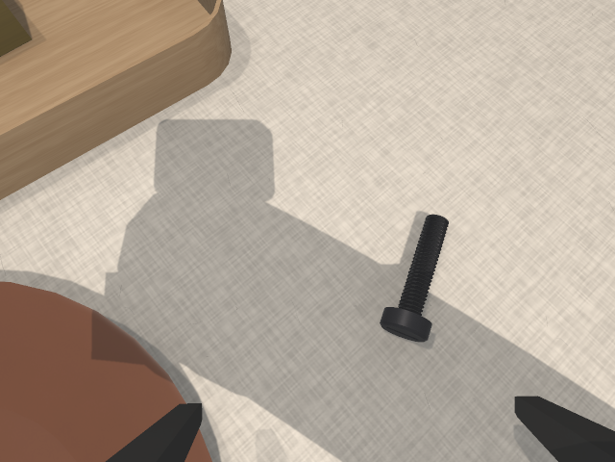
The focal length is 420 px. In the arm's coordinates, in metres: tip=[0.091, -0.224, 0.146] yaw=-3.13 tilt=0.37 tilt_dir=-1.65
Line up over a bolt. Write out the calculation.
Bolt: at (417, 285)
Going straight down, the gripper lands at: (339, 400)
Gap right in the image ≈ 0.038 m
Gap up in the image ≈ 0.050 m
Image right, in the arm's axes = (cos(yaw), sin(yaw)) = (cos(-3.13), sin(-3.13)) = (-1.000, -0.012)
Image up, in the arm's axes = (-sin(yaw), cos(yaw)) = (0.012, -1.000)
Move = gap right × image right + gap up × image up = 0.038 × (-1.000, -0.012) + 0.050 × (0.012, -1.000) = (-0.037, -0.050) m
Goal = tip + move = (0.091, -0.224) + (-0.037, -0.050) = (0.054, -0.274) m
Distance to move = √((-0.037)² + (-0.050)²) = 0.062 m
Lined up before the move (within 0.02 m)? 0.062 ≥ 0.02, so no
